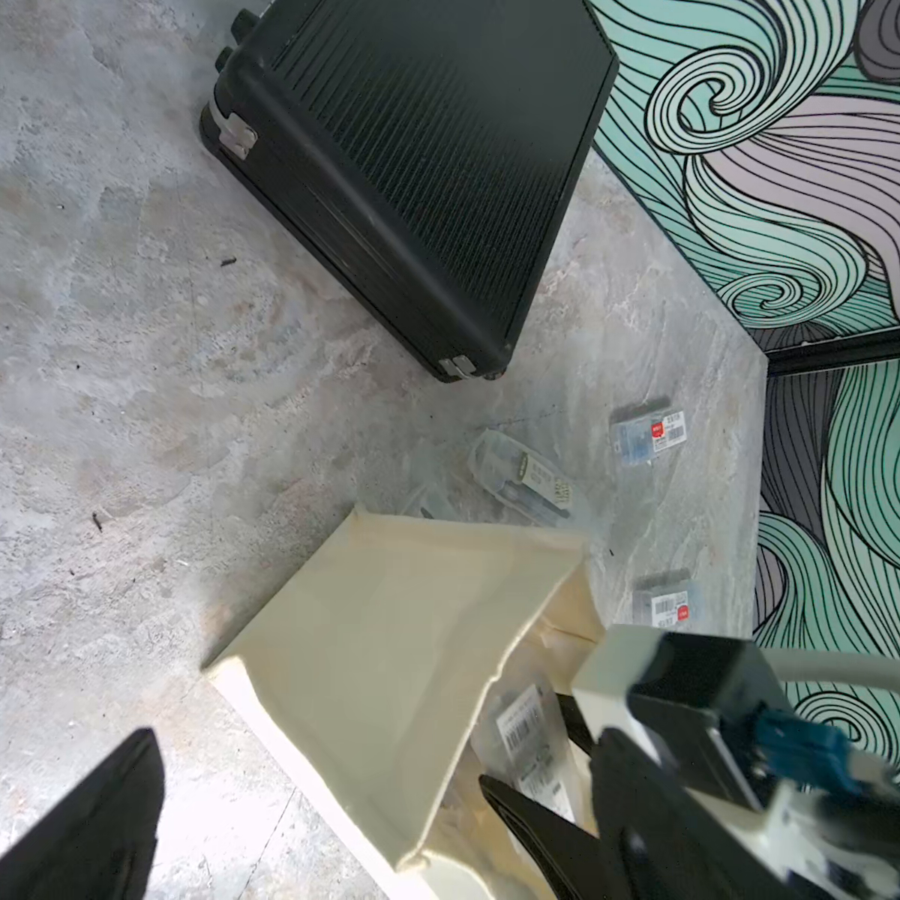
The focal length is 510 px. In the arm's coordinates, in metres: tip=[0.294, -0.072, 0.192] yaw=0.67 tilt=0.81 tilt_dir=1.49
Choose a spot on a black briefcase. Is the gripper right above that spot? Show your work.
Black briefcase: pixel (403, 120)
Where the gripper would land: (152, 601)
Gap right in the picture ≈ 0.104 m
Gap up in the picture ≈ 0.239 m
Picture right, in the arm's axes = (cos(yaw), sin(yaw)) = (cos(0.67), sin(0.67)) = (0.784, 0.621)
Picture up, in the arm's axes = (-sin(yaw), cos(yaw)) = (-0.621, 0.784)
Move = gap right × picture right + gap up × picture up = 0.104 × (0.784, 0.621) + 0.239 × (-0.621, 0.784) = (-0.067, 0.252) m
New position = tip + move = (0.294, -0.072) + (-0.067, 0.252) = (0.227, 0.180) m
Distance to move = √((-0.067)² + 0.252²) = 0.261 m
Lined up (within 0.02 m)? 0.261 ≥ 0.02, so no
